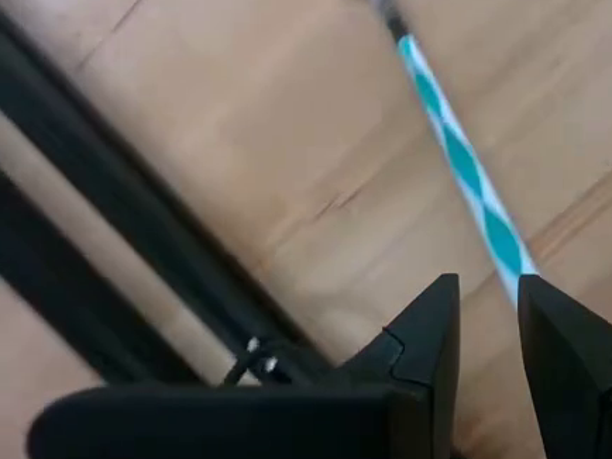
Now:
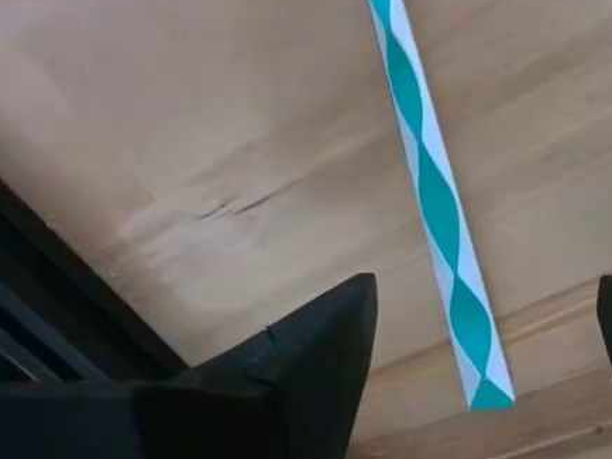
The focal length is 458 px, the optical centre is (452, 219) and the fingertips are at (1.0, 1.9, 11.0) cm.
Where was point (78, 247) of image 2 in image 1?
[242, 258]
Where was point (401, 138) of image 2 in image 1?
[432, 128]
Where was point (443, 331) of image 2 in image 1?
[489, 261]
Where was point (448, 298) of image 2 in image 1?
[485, 228]
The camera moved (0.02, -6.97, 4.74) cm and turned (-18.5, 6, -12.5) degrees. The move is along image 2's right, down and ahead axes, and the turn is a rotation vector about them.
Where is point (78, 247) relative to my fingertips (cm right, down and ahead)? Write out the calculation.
Match in image 1: (242, 258)
Lens distortion: small
With the camera's turn undone = (242, 258) rotated by (18.5, -6, 12.5) degrees = (183, 49)
Parallax in y = 49 - 247 = -198 px
Pixels from centre = 49 - 219 = -170 px
Depth = (focal length * move down - pixels from centre * move ahead) / parallax = (458 * (-6.97) - (-170) * 4.74) / (-198) = (-3192.26 - (-805.8)) / (-198) = -2386.46 / (-198) = 12.1 cm
Right of the camera: about -10.1 cm
Down from the camera: about 0.7 cm
Offset = (right, down, depth) - fingertips = (-10.1, 0.7, 12.1) - (1.0, 1.9, 11.0) = (-11.1, -1.2, 1.1) cm
Would the fingertips close on that exact spot? no
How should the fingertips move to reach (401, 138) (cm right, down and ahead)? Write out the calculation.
Match in image 1: (432, 128)
Lens distortion: small
With the camera's turn undone = (432, 128) rotated by (18.5, -6, 12.5) degrees = (419, -51)
Parallax in y = -51 - 138 = -189 px
Pixels from centre = -51 - 219 = -270 px
Depth = (focal length * move down - pixels from centre * move ahead) / parallax = (458 * (-6.97) - (-270) * 4.74) / (-189) = (-3192.26 - (-1279.8)) / (-189) = -1912.46 / (-189) = 10.1 cm
Right of the camera = (x - centre x) * depth / focal length = (401 - 452) * 10.1 / 458 = -1.1 cm
Down from the camera = (y - centre y) * depth / focal length = (138 - 219) * 10.1 / 458 = -1.8 cm
Offset = (right, down, depth) - fingertips = (-1.1, -1.8, 10.1) - (1.0, 1.9, 11.0) = (-2.1, -3.7, -0.9) cm
Would the fingertips close on that exact spot? no
